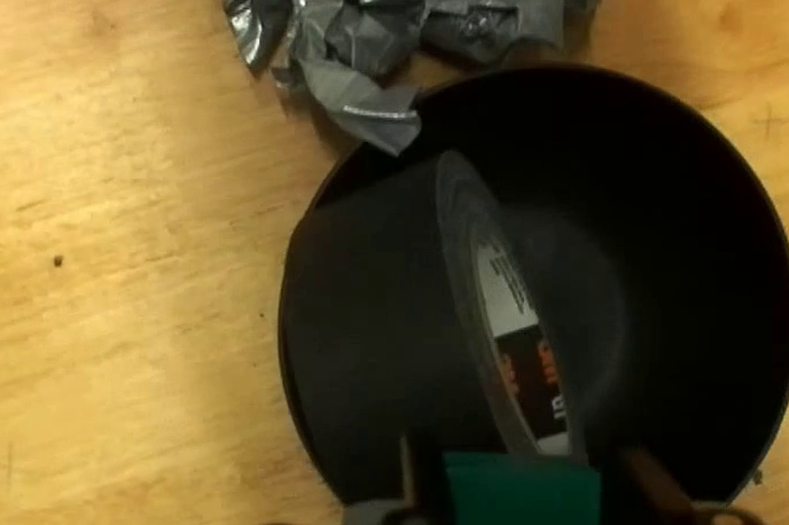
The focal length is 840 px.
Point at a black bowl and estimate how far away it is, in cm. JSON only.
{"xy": [656, 260], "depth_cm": 33.0}
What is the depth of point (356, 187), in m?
0.280
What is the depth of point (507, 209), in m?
0.333
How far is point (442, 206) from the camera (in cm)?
22.0
